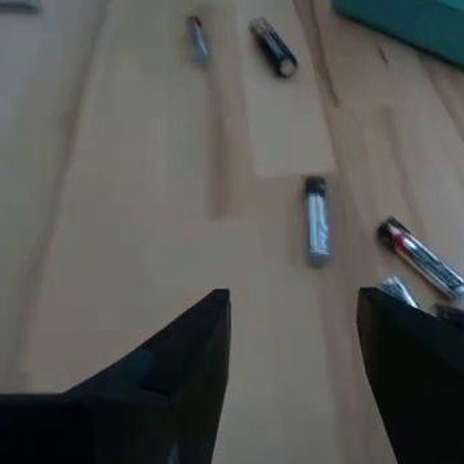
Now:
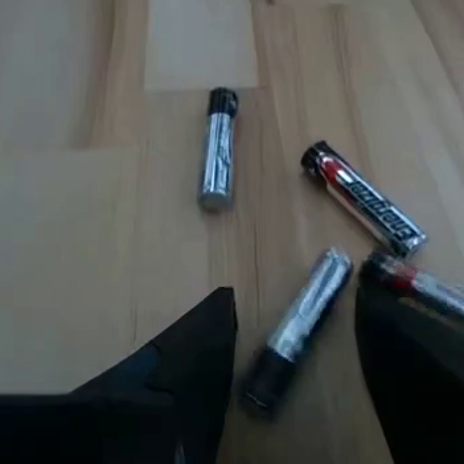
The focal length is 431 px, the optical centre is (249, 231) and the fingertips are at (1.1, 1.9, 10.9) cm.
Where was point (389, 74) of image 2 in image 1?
[431, 162]
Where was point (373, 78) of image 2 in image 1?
[420, 166]
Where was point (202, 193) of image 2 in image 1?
[310, 254]
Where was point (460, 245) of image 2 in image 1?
out of view
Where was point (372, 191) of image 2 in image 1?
[430, 254]
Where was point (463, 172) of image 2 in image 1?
out of view
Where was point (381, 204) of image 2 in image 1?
[436, 263]
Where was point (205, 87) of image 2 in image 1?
[299, 173]
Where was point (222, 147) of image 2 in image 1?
[321, 221]
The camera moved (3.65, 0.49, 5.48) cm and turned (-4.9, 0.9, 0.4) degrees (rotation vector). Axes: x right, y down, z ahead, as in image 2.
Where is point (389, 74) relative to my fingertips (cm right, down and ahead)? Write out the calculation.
Same point in image 1: (431, 162)
Lens distortion: small
With the camera's turn undone = (431, 162) rotated by (4.9, -0.9, -0.4) degrees = (426, 123)
Parallax in y = 123 − 74 = 49 px
Pixels from centre = 123 − 231 = -108 px
Depth = (focal length × move down − pixels from centre × move ahead) ÷ parallax = (431 × 0.49 − (-108) × 5.48) ÷ 49 = (211.19 − (-591.84)) ÷ 49 = 803.03 ÷ 49 = 16.4 cm
Right of the camera = (x − centre x) × depth ÷ focal length = (389 − 249) × 16.4 ÷ 431 = 5.3 cm
Down from the camera = (y − centre y) × depth ÷ focal length = (74 − 231) × 16.4 ÷ 431 = -6.0 cm
From the fingertips = (right, down, depth) − fingertips = (5.3, -6.0, 16.4) − (1.1, 1.9, 10.9) = (4.2, -7.9, 5.5) cm
Would closing now pinch that exact spot? no
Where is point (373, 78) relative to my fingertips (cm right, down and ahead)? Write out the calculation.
Same point in image 1: (420, 166)
Lens distortion: small
With the camera's turn undone = (420, 166) rotated by (4.9, -0.9, -0.4) degrees = (414, 127)
Parallax in y = 127 − 78 = 49 px
Pixels from centre = 127 − 231 = -104 px
Depth = (focal length × move down − pixels from centre × move ahead) ÷ parallax = (431 × 0.49 − (-104) × 5.48) ÷ 49 = (211.19 − (-569.92)) ÷ 49 = 781.11 ÷ 49 = 15.9 cm
Right of the camera = (x − centre x) × depth ÷ focal length = (373 − 249) × 15.9 ÷ 431 = 4.6 cm
Down from the camera = (y − centre y) × depth ÷ focal length = (78 − 231) × 15.9 ÷ 431 = -5.6 cm
From the fingertips = (right, down, depth) − fingertips = (4.6, -5.6, 15.9) − (1.1, 1.9, 10.9) = (3.5, -7.5, 5.0) cm
Would closing now pinch that exact spot? no
